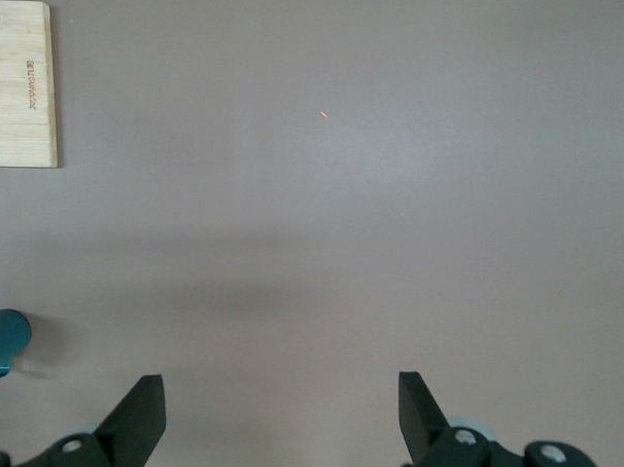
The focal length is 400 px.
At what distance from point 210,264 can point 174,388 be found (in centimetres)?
21.9

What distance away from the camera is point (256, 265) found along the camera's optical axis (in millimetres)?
631

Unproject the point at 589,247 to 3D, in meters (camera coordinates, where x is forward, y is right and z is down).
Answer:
(0.626, 0.437, 0.022)

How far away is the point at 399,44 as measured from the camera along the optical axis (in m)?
0.592

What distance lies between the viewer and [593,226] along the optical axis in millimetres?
623

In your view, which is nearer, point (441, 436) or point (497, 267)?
point (441, 436)

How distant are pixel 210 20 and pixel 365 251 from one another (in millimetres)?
420

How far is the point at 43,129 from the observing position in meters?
0.589

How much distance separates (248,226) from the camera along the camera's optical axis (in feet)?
2.045

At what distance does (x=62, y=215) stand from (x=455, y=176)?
0.618 meters

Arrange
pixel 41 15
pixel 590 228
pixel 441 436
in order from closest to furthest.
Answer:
pixel 441 436 → pixel 41 15 → pixel 590 228

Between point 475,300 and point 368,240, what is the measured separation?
199 mm

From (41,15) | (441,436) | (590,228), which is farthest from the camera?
(590,228)

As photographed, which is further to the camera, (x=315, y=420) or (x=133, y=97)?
(x=315, y=420)

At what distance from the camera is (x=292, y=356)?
2.125ft

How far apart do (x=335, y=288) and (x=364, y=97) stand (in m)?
0.298

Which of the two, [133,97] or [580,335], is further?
[580,335]

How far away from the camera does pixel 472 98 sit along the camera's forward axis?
60.1cm

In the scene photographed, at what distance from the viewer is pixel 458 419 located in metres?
0.657

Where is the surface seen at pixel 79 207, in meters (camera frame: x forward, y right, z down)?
(0.620, -0.366, -0.041)

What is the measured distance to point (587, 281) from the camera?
2.075 ft

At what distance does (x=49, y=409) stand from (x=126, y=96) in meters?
0.534

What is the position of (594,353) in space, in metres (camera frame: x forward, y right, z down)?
(0.646, 0.460, 0.195)
